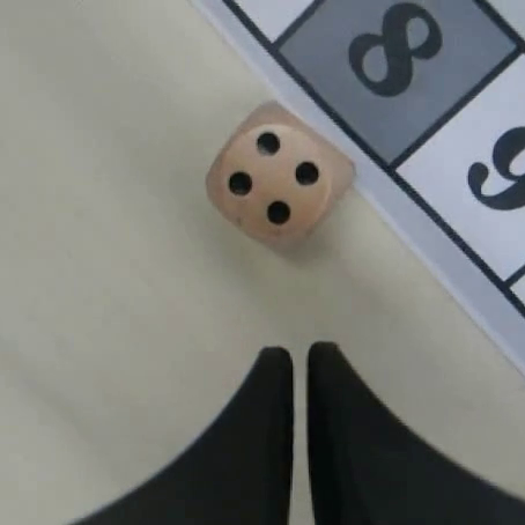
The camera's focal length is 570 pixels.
Q: Depth reading at the die?
1) 13.6 centimeters 2) 7.2 centimeters 3) 25.8 centimeters
A: 1
Q: gripper aperture needed for the die?
1) 1.0 centimeters 2) 0.6 centimeters 3) 3.0 centimeters 4) 1.7 centimeters
A: 3
